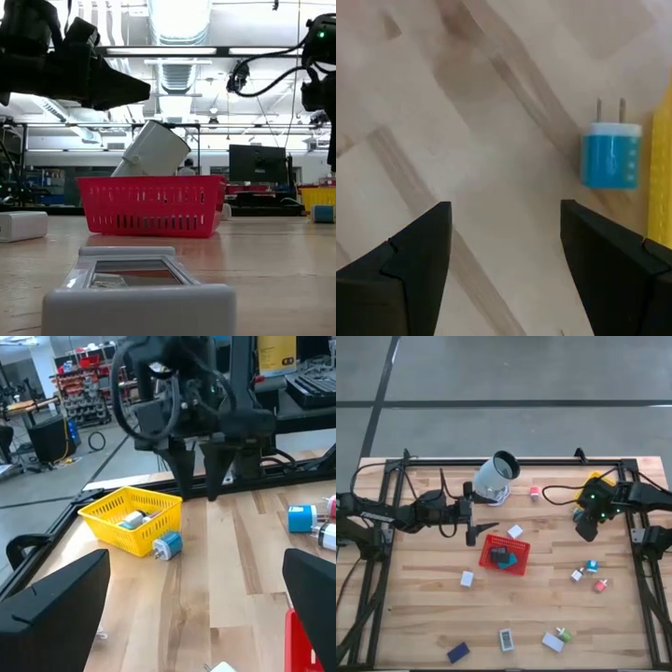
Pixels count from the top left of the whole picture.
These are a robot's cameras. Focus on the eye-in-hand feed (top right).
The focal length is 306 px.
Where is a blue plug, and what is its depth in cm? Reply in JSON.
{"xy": [608, 153], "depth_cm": 16.2}
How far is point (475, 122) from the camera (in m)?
0.200
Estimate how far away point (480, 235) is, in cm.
19.8
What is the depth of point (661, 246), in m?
0.070
